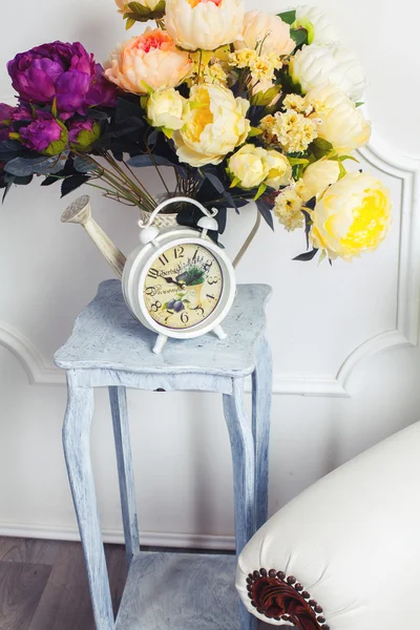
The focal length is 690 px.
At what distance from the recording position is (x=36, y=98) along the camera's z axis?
0.94m

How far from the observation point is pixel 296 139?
2.99 ft

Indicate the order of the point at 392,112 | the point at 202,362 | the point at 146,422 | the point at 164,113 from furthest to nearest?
1. the point at 146,422
2. the point at 392,112
3. the point at 202,362
4. the point at 164,113

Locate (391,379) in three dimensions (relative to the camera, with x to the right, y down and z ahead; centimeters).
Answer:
(40, 14, 151)

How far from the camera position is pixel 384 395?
1.53 m

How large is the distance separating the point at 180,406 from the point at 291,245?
1.54ft

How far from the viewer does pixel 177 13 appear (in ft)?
2.86

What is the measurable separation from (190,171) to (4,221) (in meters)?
0.61

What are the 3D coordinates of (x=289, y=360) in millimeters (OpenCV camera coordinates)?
(175, 101, 1524)

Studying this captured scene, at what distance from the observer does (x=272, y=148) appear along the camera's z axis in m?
0.96

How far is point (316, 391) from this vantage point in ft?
5.02

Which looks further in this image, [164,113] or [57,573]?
[57,573]

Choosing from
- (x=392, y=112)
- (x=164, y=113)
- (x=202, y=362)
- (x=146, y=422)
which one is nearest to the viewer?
(x=164, y=113)

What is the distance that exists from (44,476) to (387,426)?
33.4 inches

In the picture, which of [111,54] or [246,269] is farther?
[246,269]

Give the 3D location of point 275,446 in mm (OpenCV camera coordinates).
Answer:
(154, 309, 1620)

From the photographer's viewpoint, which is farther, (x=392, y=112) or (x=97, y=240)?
(x=392, y=112)

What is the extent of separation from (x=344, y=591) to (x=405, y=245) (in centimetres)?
75

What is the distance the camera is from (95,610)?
1299 millimetres

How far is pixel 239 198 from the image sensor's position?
3.38 feet

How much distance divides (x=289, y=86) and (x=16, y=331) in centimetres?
91

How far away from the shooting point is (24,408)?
1668 mm

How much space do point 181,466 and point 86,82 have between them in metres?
1.01
